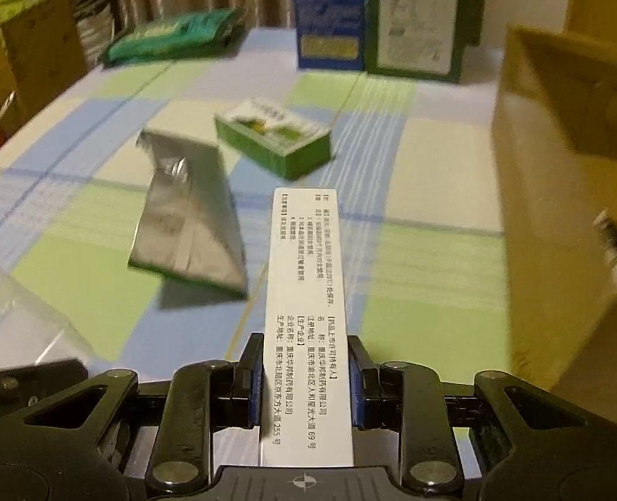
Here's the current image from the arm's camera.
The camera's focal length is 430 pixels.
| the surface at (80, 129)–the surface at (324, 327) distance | 49.5 cm |
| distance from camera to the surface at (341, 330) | 12.7 cm |
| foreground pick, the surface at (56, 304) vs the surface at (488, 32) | the surface at (56, 304) |
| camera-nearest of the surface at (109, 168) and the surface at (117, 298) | the surface at (117, 298) |
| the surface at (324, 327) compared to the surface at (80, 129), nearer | the surface at (324, 327) |
